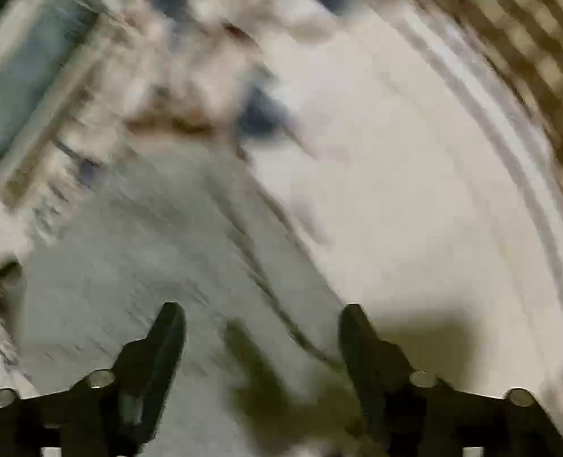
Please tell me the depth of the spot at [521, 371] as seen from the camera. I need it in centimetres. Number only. 20.5
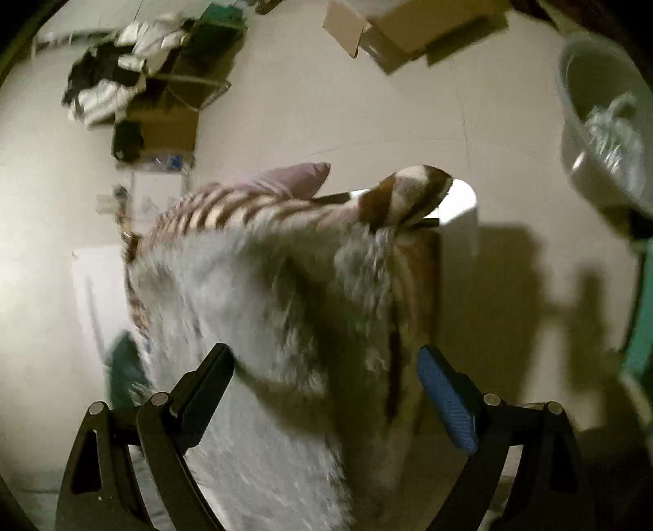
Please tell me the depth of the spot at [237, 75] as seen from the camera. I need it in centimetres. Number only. 102.0
